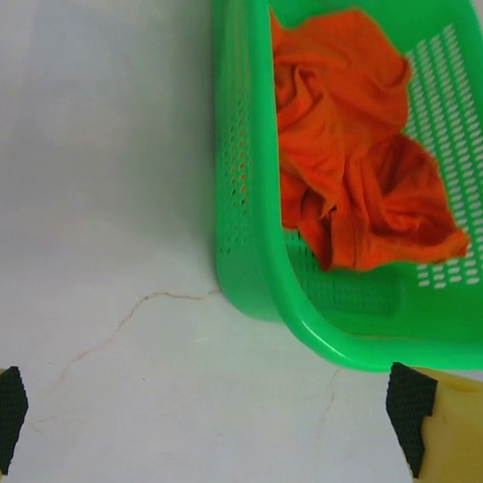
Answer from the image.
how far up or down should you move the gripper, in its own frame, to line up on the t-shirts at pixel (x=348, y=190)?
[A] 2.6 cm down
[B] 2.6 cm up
A
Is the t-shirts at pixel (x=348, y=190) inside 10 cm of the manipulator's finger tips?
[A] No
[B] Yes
A
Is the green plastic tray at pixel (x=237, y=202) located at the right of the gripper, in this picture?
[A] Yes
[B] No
A
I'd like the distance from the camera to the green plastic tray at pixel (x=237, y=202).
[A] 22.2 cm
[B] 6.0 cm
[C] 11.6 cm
A
